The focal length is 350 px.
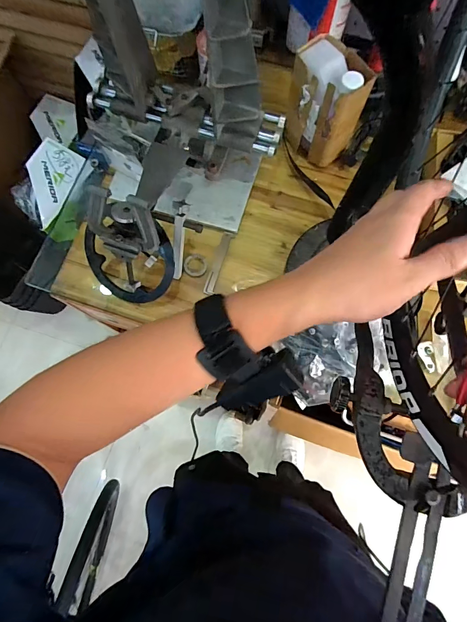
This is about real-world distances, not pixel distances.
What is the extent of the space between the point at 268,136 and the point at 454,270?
49.6 cm

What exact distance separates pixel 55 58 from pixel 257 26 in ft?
3.431

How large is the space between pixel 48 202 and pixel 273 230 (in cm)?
89.9

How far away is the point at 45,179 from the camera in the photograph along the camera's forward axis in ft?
3.898

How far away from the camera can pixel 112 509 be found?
3.815ft

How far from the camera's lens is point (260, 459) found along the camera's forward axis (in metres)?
1.324

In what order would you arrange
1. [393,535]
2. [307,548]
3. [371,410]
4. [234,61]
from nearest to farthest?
[371,410] < [307,548] < [234,61] < [393,535]

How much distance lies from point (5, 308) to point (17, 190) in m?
0.565

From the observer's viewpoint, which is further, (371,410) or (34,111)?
(34,111)

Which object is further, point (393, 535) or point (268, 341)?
point (393, 535)

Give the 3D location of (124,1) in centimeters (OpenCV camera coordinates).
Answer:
(-15.6, -44.6, 49.8)

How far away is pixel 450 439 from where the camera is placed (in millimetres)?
228

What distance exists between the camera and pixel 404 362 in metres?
0.318

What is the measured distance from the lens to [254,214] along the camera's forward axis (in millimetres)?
724

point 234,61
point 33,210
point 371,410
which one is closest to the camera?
point 371,410

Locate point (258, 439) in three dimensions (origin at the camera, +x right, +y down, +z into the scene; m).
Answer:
(0.096, 0.498, 1.337)

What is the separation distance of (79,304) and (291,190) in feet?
1.646

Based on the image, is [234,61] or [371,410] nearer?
[371,410]

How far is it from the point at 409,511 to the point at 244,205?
58.8 cm

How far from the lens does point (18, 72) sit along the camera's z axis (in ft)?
4.348

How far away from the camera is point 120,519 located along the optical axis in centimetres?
126.1

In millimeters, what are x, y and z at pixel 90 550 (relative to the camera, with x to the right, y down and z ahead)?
(-327, 549, 791)

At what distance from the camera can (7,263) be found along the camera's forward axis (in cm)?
148.4
